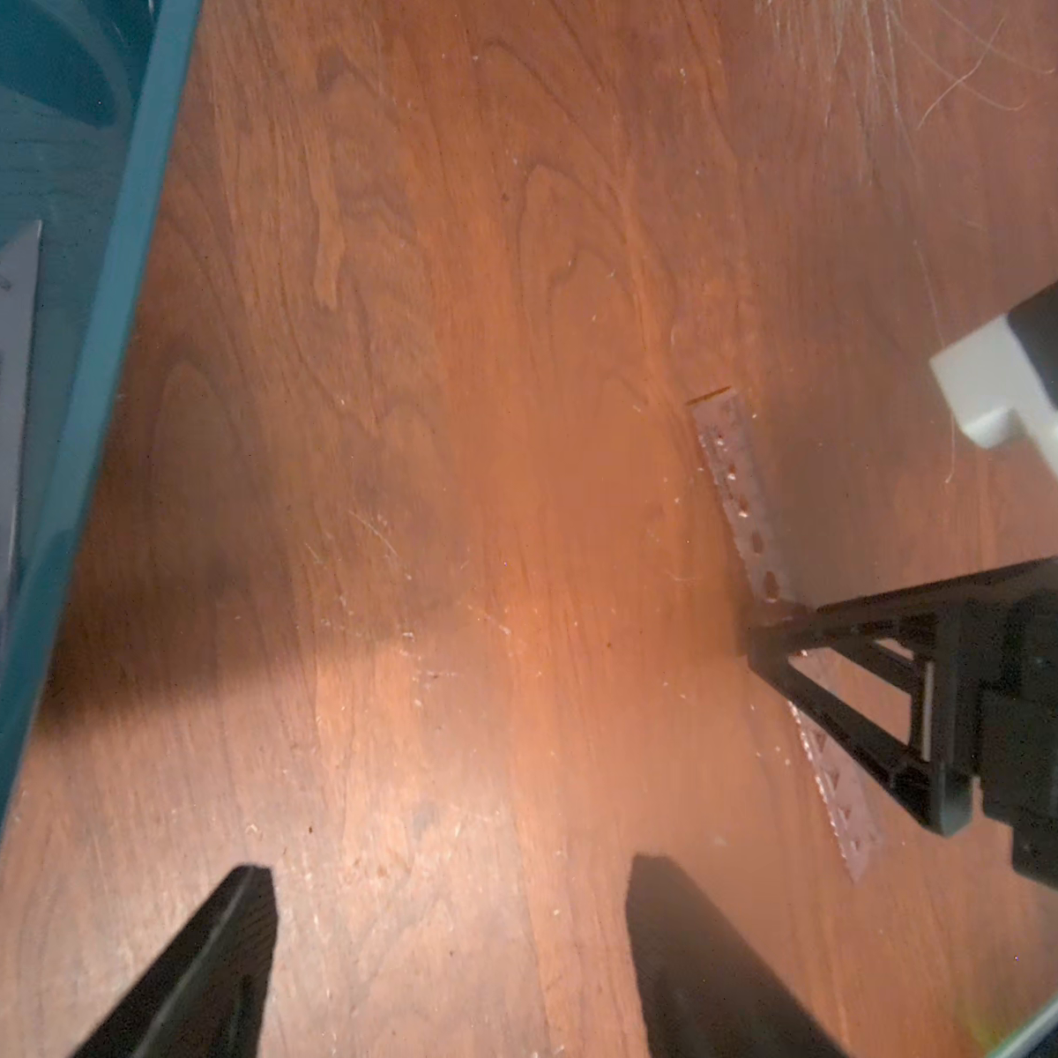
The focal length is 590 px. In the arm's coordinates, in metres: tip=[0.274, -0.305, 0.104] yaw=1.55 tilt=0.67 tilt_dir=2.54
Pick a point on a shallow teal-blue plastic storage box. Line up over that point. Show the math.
Shallow teal-blue plastic storage box: at (49, 93)
Spot straight below the gripper: (338, 739)
Offset right in the picture ≈ -0.078 m
Offset up in the picture ≈ 0.163 m
Picture right, in the arm's axes = (cos(yaw), sin(yaw)) = (cos(1.55), sin(1.55)) = (0.021, 1.000)
Picture up, in the arm's axes = (-sin(yaw), cos(yaw)) = (-1.000, 0.021)
Move = offset right × picture right + offset up × picture up = -0.078 × (0.021, 1.000) + 0.163 × (-1.000, 0.021) = (-0.165, -0.075) m
New position = tip + move = (0.274, -0.305) + (-0.165, -0.075) = (0.109, -0.380) m
Length of the move = √((-0.165)² + (-0.075)²) = 0.181 m
Lined up already (within 0.02 m)? 0.181 ≥ 0.02, so no
